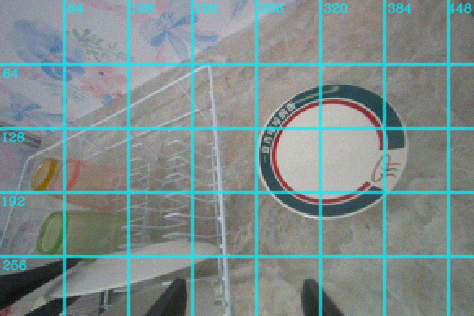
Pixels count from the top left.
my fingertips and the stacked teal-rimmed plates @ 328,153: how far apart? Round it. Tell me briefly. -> Distance is 23 cm.
